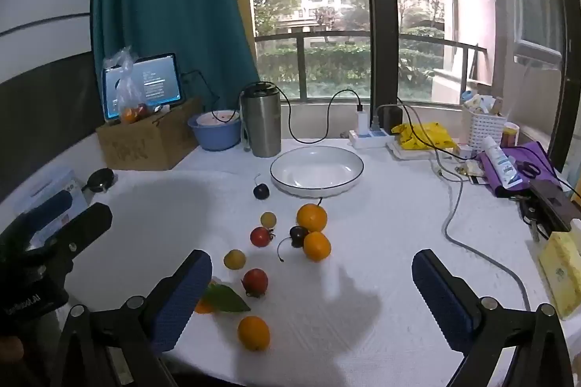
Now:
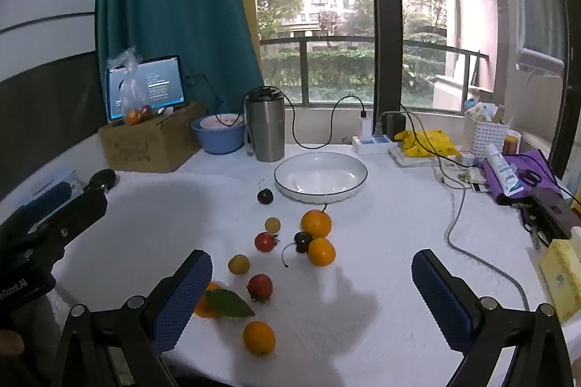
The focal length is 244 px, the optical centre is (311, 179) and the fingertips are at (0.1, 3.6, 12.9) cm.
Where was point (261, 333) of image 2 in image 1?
[256, 328]
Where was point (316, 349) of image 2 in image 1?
[311, 343]
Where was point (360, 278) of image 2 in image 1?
[358, 271]
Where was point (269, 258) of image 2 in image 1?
[265, 253]
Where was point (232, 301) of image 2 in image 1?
[228, 296]
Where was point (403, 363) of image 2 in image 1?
[400, 358]
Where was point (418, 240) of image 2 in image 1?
[416, 233]
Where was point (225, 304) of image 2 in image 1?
[220, 298]
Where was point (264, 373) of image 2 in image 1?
[260, 369]
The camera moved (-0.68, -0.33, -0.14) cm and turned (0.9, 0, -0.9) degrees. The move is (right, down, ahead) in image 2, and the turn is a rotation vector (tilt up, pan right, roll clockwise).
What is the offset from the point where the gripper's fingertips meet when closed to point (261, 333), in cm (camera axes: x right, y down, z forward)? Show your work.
Same point in image 1: (256, 328)
Lens distortion: too large to triangulate
Estimated depth: about 19.0 cm
Right of the camera: about -4.6 cm
Down from the camera: about 14.3 cm
Offset = (right, down, depth) - fingertips = (-4.6, 14.3, 19.0) - (0.1, 3.6, 12.9) = (-4.7, 10.7, 6.1) cm
Between the fingers? no
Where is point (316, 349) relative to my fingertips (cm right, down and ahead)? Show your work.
Same point in image 1: (311, 343)
Lens distortion: too large to triangulate
Estimated depth: about 19.7 cm
Right of the camera: about 0.6 cm
Down from the camera: about 16.7 cm
Offset = (right, down, depth) - fingertips = (0.6, 16.7, 19.7) - (0.1, 3.6, 12.9) = (0.5, 13.1, 6.8) cm
Between the fingers? no
